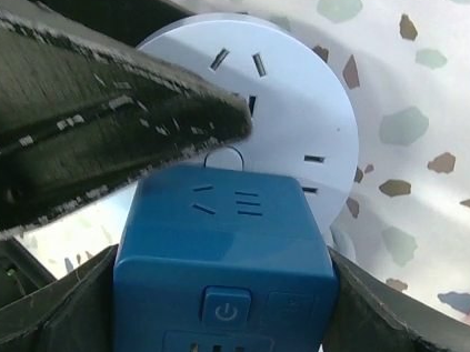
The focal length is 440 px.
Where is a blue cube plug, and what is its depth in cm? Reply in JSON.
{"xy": [227, 284], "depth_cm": 11.1}
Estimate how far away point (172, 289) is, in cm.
11.1
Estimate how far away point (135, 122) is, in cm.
12.1
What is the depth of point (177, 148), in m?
0.129
